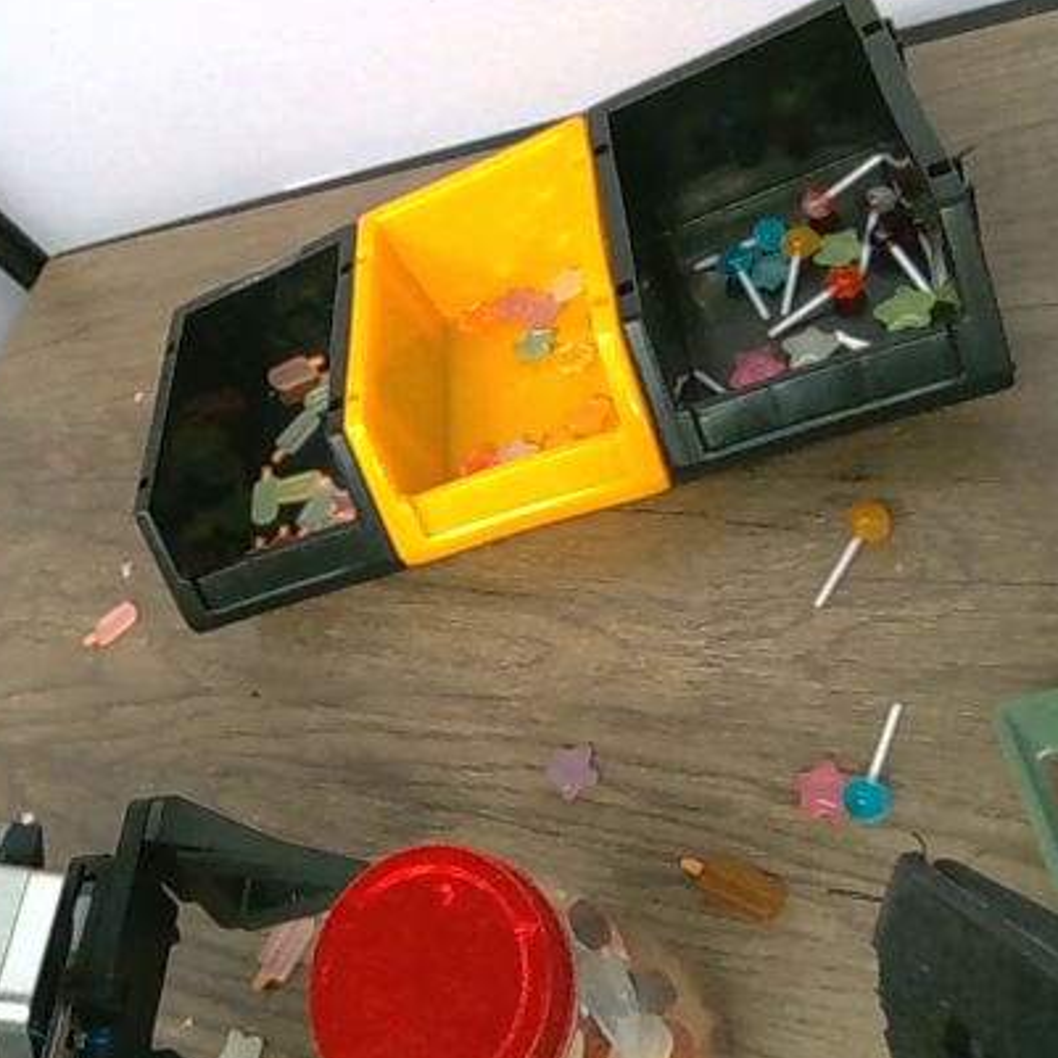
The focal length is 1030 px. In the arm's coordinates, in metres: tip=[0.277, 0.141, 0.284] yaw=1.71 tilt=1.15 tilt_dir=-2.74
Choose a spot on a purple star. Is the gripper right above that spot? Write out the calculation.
Purple star: pixel (573, 774)
Where the gripper would land: below the picture
Offset right in the picture ≈ -0.077 m
Offset up in the picture ≈ 0.138 m
Picture right, in the arm's axes = (cos(yaw), sin(yaw)) = (cos(1.71), sin(1.71)) = (-0.139, 0.990)
Picture up, in the arm's axes = (-sin(yaw), cos(yaw)) = (-0.990, -0.139)
Move = offset right × picture right + offset up × picture up = -0.077 × (-0.139, 0.990) + 0.138 × (-0.990, -0.139) = (-0.126, -0.095) m
Target = tip + move = (0.277, 0.141) + (-0.126, -0.095) = (0.151, 0.046) m
Distance to move = √((-0.126)² + (-0.095)²) = 0.158 m
Lined up (within 0.02 m)? 0.158 ≥ 0.02, so no
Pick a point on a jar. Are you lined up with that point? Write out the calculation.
Jar: pixel (497, 1019)
Where the gripper would land: below the picture
Offset right in the picture ≈ -0.055 m
Offset up in the picture ≈ 0.024 m
Picture right, in the arm's axes = (cos(yaw), sin(yaw)) = (cos(1.71), sin(1.71)) = (-0.139, 0.990)
Picture up, in the arm's axes = (-sin(yaw), cos(yaw)) = (-0.990, -0.139)
Move = offset right × picture right + offset up × picture up = -0.055 × (-0.139, 0.990) + 0.024 × (-0.990, -0.139) = (-0.016, -0.058) m
Target = tip + move = (0.277, 0.141) + (-0.016, -0.058) = (0.261, 0.083) m
Distance to move = √((-0.016)² + (-0.058)²) = 0.060 m
Lined up (within 0.02 m)? 0.060 ≥ 0.02, so no
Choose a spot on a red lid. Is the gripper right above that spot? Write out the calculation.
Red lid: pixel (444, 961)
Where the gripper would land: below the picture
Offset right in the picture ≈ -0.066 m
Offset up in the picture ≈ 0.038 m
Picture right, in the arm's axes = (cos(yaw), sin(yaw)) = (cos(1.71), sin(1.71)) = (-0.139, 0.990)
Picture up, in the arm's axes = (-sin(yaw), cos(yaw)) = (-0.990, -0.139)
Move = offset right × picture right + offset up × picture up = -0.066 × (-0.139, 0.990) + 0.038 × (-0.990, -0.139) = (-0.028, -0.071) m
Target = tip + move = (0.277, 0.141) + (-0.028, -0.071) = (0.249, 0.070) m
Distance to move = √((-0.028)² + (-0.071)²) = 0.076 m
Lined up (within 0.02 m)? 0.076 ≥ 0.02, so no
